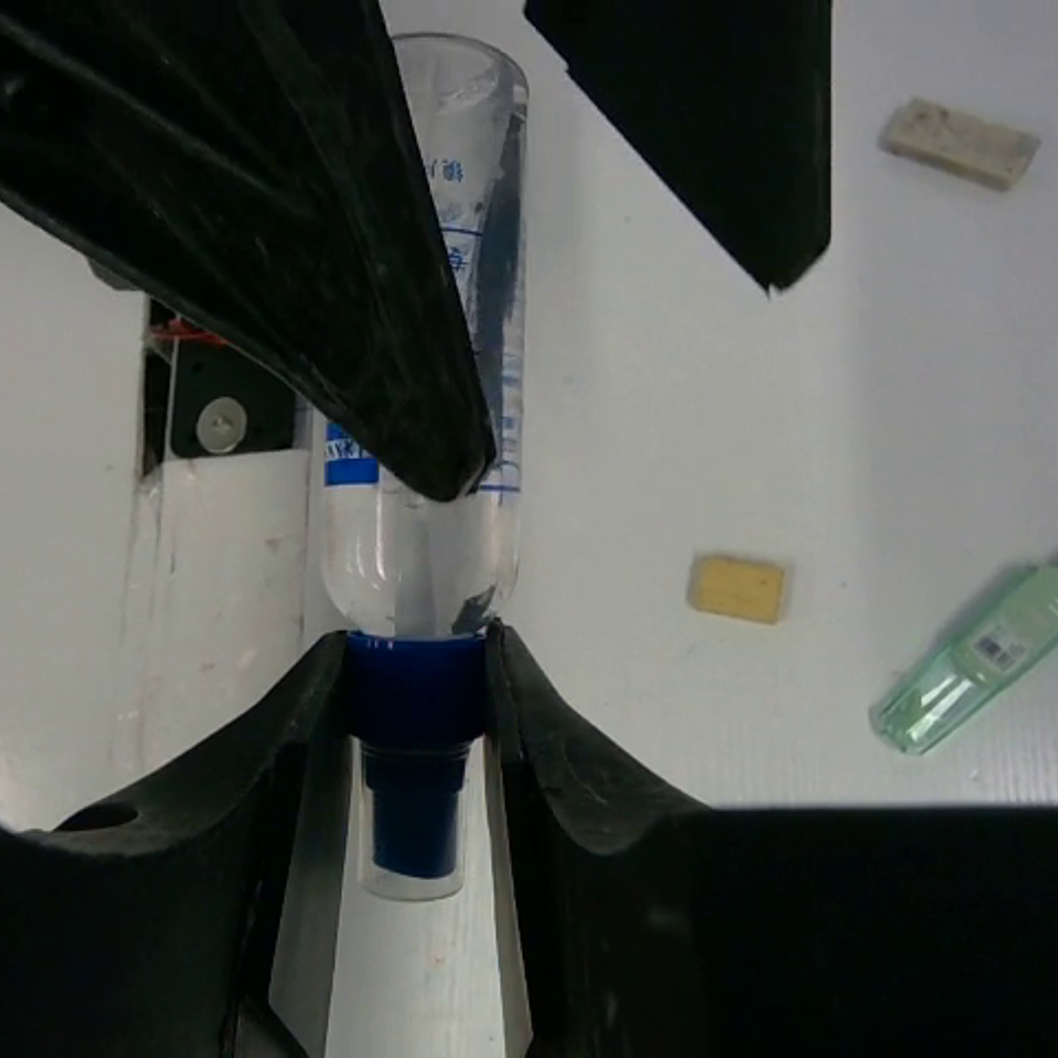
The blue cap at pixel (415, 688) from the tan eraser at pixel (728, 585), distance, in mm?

251 mm

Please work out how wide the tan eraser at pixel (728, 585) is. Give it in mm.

23 mm

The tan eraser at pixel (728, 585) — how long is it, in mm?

35 mm

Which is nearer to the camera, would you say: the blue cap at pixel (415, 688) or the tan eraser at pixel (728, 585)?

The blue cap

